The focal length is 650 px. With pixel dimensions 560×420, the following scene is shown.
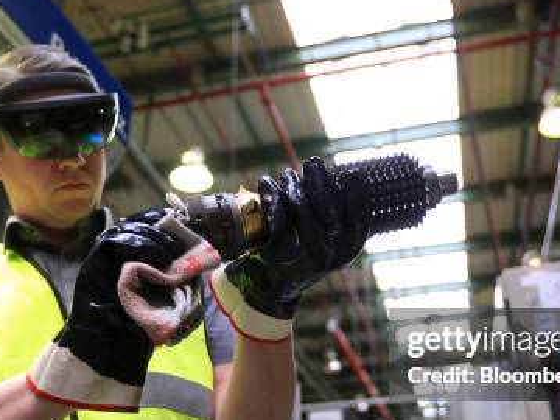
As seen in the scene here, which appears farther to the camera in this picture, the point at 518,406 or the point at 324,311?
the point at 324,311

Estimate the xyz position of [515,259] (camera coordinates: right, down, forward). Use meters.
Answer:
(3.33, 0.69, 8.99)

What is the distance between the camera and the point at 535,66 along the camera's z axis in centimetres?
574

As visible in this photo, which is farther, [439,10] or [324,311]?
[324,311]

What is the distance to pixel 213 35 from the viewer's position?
5169 millimetres

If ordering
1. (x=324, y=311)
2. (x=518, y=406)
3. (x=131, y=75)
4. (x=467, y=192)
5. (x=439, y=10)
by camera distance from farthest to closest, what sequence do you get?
(x=324, y=311) > (x=467, y=192) > (x=131, y=75) > (x=439, y=10) > (x=518, y=406)

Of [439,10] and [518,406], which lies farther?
[439,10]

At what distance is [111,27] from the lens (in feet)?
17.8

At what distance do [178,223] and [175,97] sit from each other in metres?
5.45

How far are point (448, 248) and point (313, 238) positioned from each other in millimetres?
8028

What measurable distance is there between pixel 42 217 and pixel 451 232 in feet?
24.4

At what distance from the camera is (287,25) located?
5.27 m

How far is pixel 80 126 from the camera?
969 millimetres

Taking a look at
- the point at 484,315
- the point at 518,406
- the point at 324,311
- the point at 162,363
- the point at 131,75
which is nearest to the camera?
the point at 484,315

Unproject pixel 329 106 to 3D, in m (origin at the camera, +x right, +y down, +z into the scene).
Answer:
(0.44, -0.91, 5.80)

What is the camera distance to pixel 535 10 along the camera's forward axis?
526 cm

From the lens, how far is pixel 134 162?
5.84 metres

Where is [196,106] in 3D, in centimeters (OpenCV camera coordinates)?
(-77, -96, 615)

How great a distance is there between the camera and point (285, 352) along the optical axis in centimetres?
86

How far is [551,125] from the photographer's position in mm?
4086

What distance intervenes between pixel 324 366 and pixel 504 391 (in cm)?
1301

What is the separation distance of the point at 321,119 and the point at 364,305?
4.74 m

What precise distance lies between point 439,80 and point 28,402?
5.37 metres
